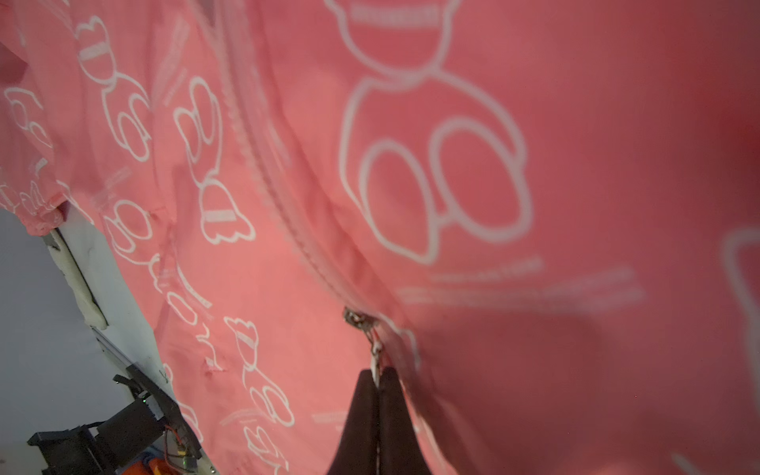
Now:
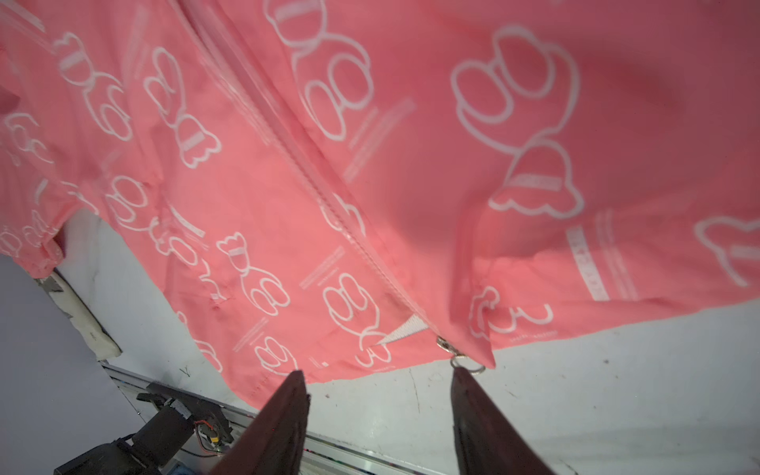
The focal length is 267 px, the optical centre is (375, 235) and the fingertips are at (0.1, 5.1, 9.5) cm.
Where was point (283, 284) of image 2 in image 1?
[290, 404]
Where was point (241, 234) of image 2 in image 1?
[255, 328]
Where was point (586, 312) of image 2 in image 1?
out of view
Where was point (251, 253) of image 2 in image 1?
[261, 355]
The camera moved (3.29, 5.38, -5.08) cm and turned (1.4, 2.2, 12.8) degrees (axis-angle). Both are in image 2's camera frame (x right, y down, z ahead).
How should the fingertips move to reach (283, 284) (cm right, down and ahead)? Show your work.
Match in image 1: (290, 404)
Lens distortion: small
Without the rotation = (290, 404) rotated by (-1.4, -2.2, -12.8) degrees = (319, 431)
Shift in y = 431 - 284 = 147 px
Pixels from centre = 431 - 235 = 196 px
Depth = (focal length * move down - pixels from centre * move ahead) / shift = (267 * 5.38 - 196 * (-5.08)) / 147 = (1436.46 - (-995.68)) / 147 = 2432.14 / 147 = 16.5 cm
Right of the camera: about -5.8 cm
Down from the camera: about 2.8 cm
Offset = (right, down, depth) - fingertips = (-5.8, 2.8, 16.5) - (0.1, 5.1, 9.5) = (-5.9, -2.3, 7.0) cm
Between the fingers? no
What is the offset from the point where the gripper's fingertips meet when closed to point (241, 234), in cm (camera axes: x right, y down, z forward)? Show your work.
Match in image 1: (255, 328)
Lens distortion: small
Without the rotation = (255, 328) rotated by (-1.4, -2.2, -12.8) degrees = (266, 363)
Shift in y = 363 - 234 = 129 px
Pixels from centre = 363 - 235 = 128 px
Depth = (focal length * move down - pixels from centre * move ahead) / shift = (267 * 5.38 - 128 * (-5.08)) / 129 = (1436.46 - (-650.24)) / 129 = 2086.7 / 129 = 16.2 cm
Right of the camera = (x - centre x) * depth / focal length = (241 - 375) * 16.2 / 267 = -8.1 cm
Down from the camera = (y - centre y) * depth / focal length = (234 - 235) * 16.2 / 267 = -0.1 cm
Offset = (right, down, depth) - fingertips = (-8.1, -0.1, 16.2) - (0.1, 5.1, 9.5) = (-8.2, -5.2, 6.7) cm
Between the fingers? no
